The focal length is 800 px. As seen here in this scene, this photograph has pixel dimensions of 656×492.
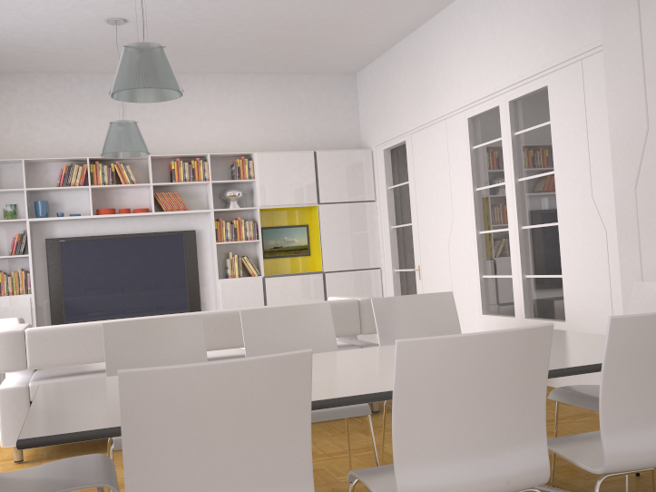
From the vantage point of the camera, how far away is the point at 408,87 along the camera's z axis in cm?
877

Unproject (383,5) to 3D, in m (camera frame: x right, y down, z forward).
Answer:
(0.52, -2.27, 7.60)

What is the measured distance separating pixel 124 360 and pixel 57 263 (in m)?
5.61

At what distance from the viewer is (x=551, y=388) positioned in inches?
249

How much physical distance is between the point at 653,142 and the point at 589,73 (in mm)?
1028

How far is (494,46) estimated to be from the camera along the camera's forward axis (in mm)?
6951

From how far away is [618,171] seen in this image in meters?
5.20

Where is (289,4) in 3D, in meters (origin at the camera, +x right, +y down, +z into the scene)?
(-0.35, -2.20, 7.36)

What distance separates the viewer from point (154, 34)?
800 cm

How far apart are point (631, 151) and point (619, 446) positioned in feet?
10.3

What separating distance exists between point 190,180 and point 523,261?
4.23 meters

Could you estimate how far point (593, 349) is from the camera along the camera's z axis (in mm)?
3106

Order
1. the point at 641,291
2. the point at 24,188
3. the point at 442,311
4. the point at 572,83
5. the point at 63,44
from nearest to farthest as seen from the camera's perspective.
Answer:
1. the point at 641,291
2. the point at 442,311
3. the point at 572,83
4. the point at 63,44
5. the point at 24,188

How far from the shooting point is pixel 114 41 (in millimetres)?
8163

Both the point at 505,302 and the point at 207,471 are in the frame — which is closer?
the point at 207,471

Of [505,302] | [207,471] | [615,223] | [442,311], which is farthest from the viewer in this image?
[505,302]

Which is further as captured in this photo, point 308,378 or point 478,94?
point 478,94

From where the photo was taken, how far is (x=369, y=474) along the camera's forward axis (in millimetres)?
2478

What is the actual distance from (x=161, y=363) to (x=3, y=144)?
6161 millimetres

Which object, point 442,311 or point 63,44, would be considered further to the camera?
point 63,44

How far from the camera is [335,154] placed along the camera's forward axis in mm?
9796

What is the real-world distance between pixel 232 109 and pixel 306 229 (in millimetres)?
1712

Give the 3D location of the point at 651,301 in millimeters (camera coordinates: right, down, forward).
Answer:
(1503, 259, 3698)
